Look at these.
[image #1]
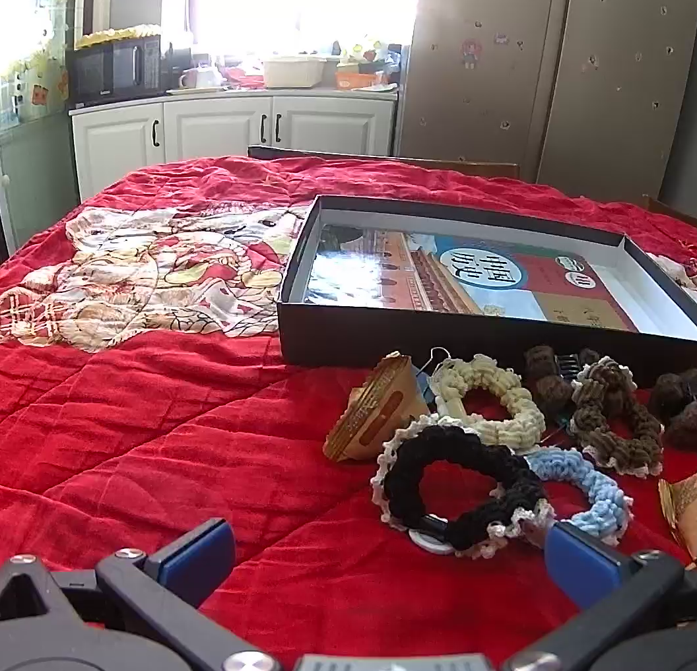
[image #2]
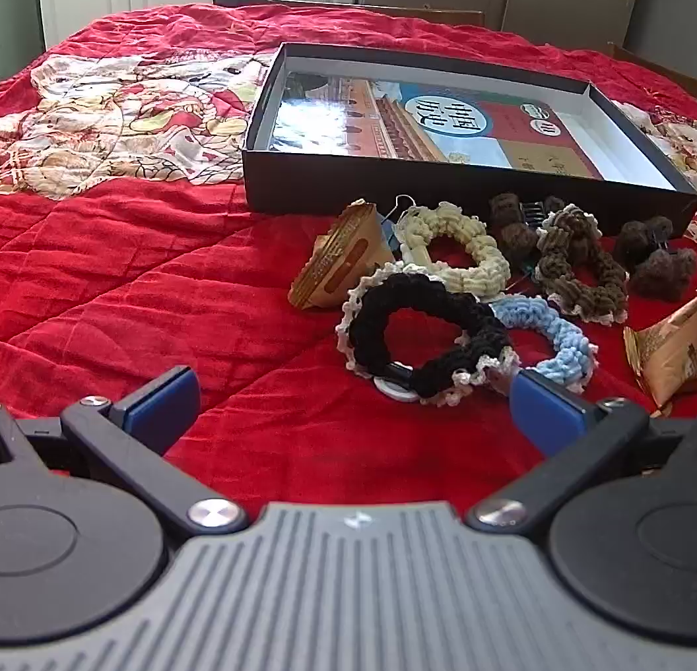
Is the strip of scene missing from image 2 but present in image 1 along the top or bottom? top
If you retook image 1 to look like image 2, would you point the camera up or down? down
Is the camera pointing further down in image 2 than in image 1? yes
